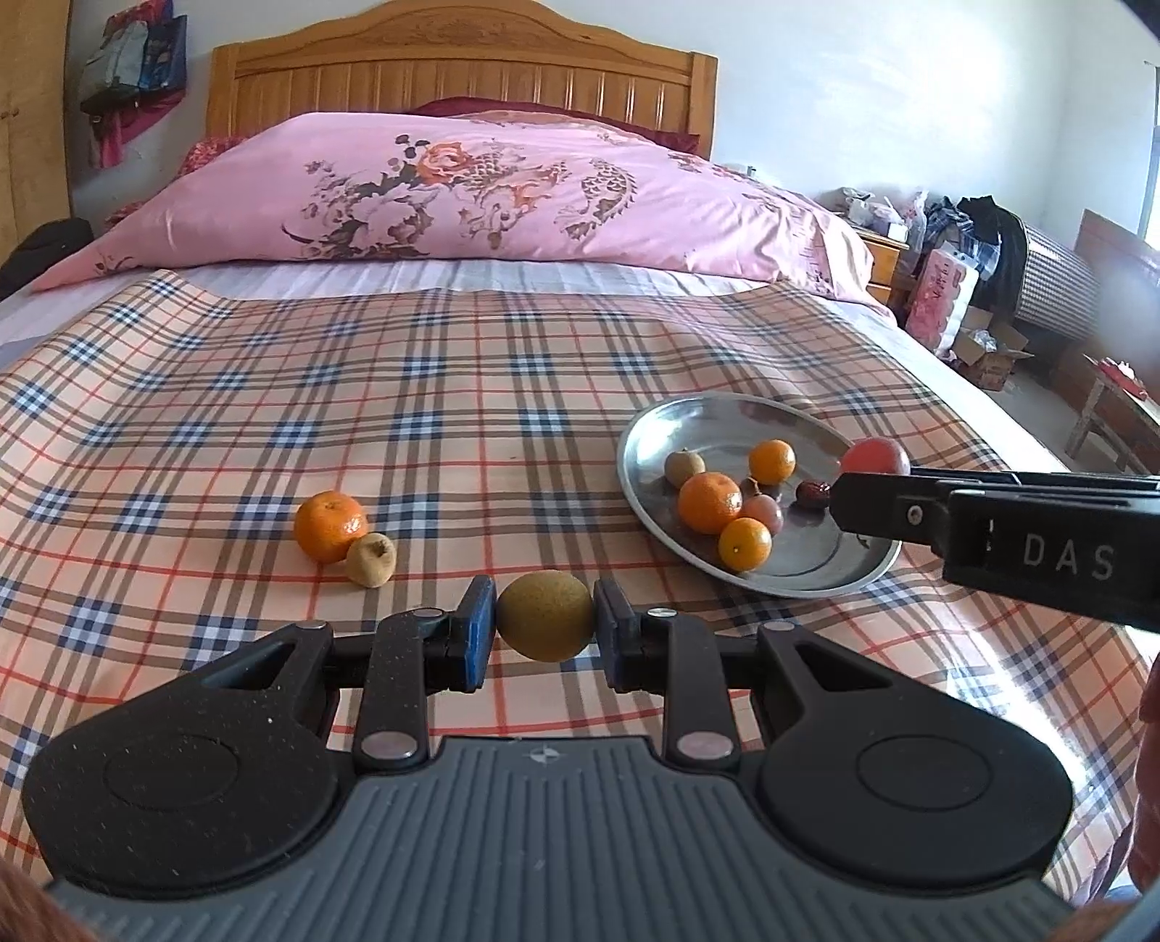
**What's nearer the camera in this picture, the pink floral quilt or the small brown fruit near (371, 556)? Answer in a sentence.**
Looking at the pink floral quilt and the small brown fruit near (371, 556), the camera sits closer to the small brown fruit.

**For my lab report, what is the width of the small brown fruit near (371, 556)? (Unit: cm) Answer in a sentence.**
From the image, the width of the small brown fruit near (371, 556) is estimated at 2.8 cm.

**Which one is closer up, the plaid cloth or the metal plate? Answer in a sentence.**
Of the metal plate and the plaid cloth, the one nearer the lens is the metal plate.

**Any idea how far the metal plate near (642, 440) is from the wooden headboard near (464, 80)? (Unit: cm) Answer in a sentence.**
The actual distance between the metal plate and the wooden headboard is close to 184.1 cm.

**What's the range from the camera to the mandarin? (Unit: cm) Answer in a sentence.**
The range from the camera to the mandarin is 27.8 cm.

